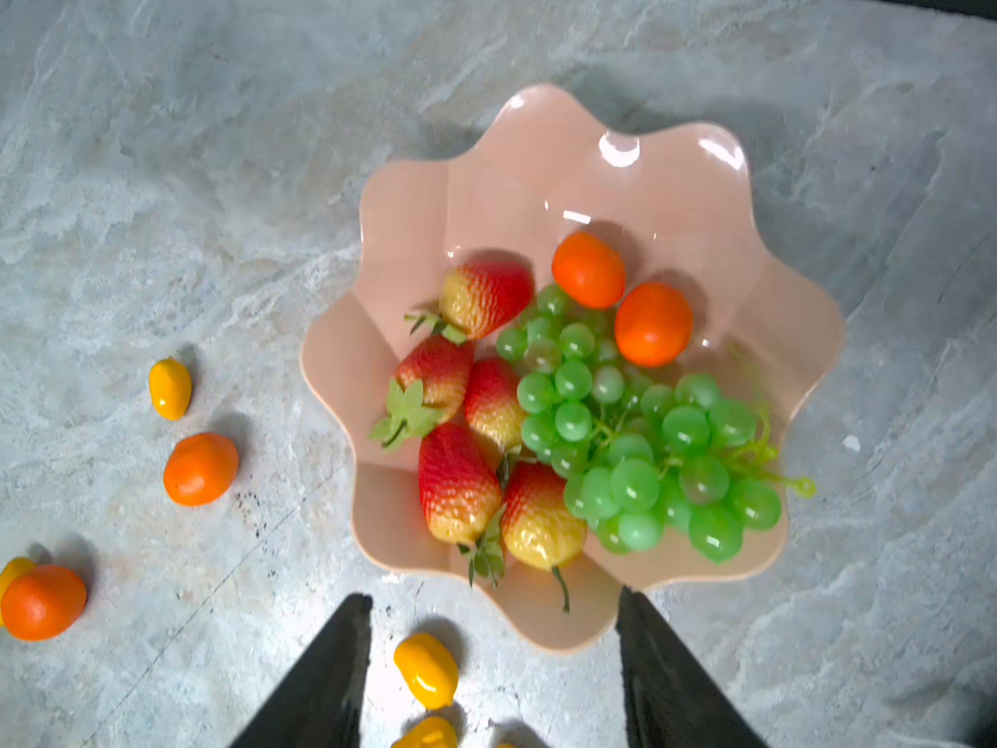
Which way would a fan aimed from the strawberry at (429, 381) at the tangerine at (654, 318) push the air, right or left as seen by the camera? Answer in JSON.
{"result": "right"}
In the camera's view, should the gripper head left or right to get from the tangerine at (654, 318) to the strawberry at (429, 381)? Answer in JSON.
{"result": "left"}
